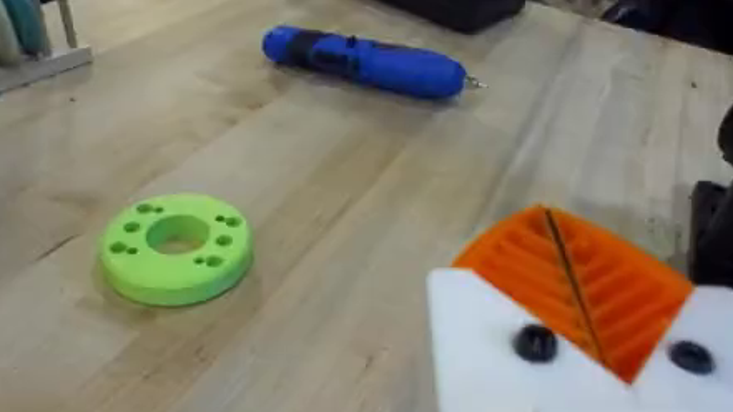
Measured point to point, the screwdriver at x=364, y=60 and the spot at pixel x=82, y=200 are 28.7 centimeters apart.
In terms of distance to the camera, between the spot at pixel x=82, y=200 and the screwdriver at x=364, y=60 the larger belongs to the screwdriver at x=364, y=60.
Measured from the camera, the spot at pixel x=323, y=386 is 33.1 centimeters away.
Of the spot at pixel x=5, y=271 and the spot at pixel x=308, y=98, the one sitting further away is the spot at pixel x=308, y=98.
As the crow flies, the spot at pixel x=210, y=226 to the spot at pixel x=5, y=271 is 11.9 centimeters.
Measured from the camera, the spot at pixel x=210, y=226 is 39.2 centimeters away.
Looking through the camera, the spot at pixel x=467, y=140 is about 55.4 centimeters away.
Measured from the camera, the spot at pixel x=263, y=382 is 32.9 centimeters away.
